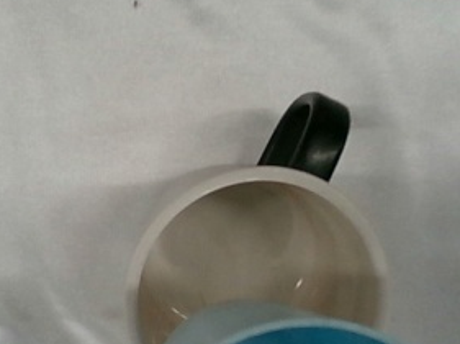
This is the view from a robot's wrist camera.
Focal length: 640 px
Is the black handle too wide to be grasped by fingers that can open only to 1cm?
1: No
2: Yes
2
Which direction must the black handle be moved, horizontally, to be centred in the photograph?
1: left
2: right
1
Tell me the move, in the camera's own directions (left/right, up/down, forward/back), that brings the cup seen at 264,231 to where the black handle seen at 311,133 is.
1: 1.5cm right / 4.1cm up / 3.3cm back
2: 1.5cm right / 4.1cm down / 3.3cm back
1
